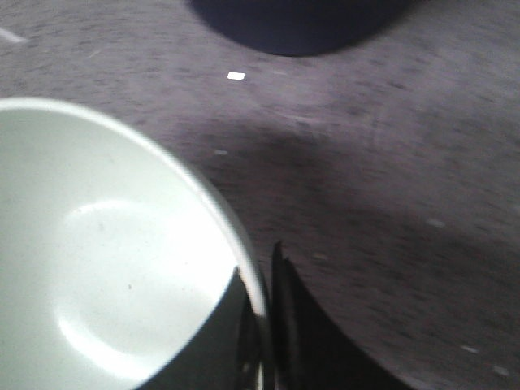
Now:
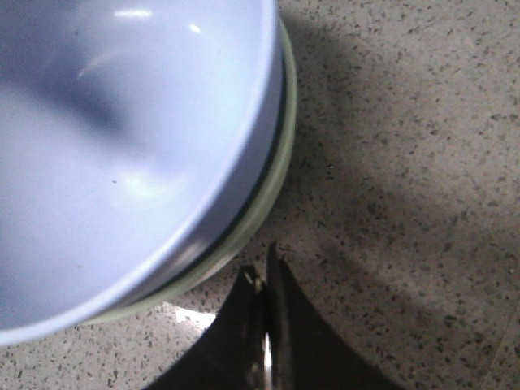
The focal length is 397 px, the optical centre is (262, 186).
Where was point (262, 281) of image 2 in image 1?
on the gripper
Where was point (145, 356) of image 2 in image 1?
out of view
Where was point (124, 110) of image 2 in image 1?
out of view
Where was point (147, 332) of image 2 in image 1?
out of view
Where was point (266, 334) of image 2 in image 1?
on the gripper
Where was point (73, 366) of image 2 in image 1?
out of view
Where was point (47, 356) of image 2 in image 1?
out of view
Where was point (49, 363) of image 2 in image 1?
out of view
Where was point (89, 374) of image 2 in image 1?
out of view
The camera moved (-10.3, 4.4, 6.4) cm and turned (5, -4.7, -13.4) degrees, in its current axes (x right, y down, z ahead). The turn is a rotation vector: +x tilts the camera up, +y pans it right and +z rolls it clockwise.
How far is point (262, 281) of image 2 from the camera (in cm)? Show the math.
Match in image 1: it moves with the camera, so can't triangulate
Estimated depth ≈ 10.3 cm
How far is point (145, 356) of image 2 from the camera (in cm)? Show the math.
Match in image 1: out of view, so can't triangulate
Estimated depth ≈ 15.5 cm
